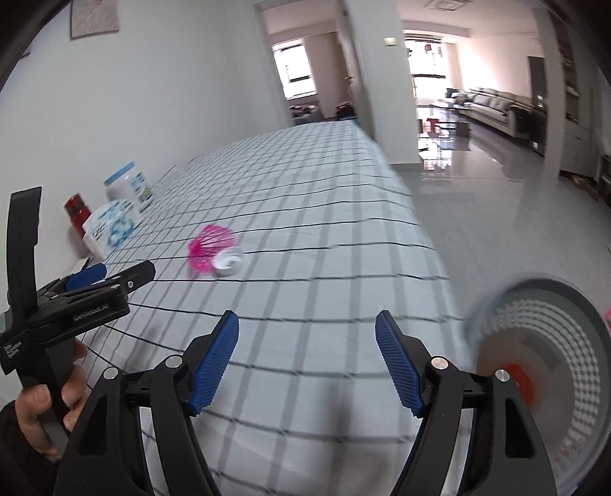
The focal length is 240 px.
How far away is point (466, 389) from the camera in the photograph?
2.37 inches

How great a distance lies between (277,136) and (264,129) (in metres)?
1.34

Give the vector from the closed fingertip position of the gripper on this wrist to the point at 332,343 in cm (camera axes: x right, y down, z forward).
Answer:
(1.9, 2.7, 4.3)

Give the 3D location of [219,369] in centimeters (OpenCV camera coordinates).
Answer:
(-3.6, 4.4, 8.4)

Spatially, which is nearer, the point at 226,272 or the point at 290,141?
the point at 226,272

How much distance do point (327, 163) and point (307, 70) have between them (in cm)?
602.4

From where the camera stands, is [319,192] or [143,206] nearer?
[319,192]

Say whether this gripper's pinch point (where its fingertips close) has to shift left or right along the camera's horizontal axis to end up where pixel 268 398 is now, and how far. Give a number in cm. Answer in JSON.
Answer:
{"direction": "left", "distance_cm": 2.9}

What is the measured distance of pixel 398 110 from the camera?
66.12 inches

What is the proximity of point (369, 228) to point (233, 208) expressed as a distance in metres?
0.25

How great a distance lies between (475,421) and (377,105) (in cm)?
224.3

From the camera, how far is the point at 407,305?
0.18m

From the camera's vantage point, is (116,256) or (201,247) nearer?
(201,247)

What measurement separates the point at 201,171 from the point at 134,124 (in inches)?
17.35

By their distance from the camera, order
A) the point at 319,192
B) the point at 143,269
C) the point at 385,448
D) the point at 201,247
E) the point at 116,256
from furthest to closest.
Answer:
the point at 116,256 → the point at 319,192 → the point at 201,247 → the point at 143,269 → the point at 385,448

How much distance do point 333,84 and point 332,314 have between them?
19.883ft

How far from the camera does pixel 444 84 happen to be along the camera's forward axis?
164.08 inches

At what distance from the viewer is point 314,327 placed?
0.614 feet

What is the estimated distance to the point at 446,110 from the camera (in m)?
3.51

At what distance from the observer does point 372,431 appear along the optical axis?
0.12 metres

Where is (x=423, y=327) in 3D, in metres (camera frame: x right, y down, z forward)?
(0.091, 0.052, 0.161)

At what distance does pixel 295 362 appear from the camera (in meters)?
0.17

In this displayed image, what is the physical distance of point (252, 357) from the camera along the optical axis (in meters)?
0.18

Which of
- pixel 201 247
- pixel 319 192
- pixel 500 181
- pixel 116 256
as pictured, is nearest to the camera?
pixel 201 247

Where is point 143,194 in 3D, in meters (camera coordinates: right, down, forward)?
(-0.508, -0.207, 0.582)

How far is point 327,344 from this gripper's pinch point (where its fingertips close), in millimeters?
54

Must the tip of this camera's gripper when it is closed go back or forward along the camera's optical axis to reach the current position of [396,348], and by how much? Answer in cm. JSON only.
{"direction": "back", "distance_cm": 4.2}
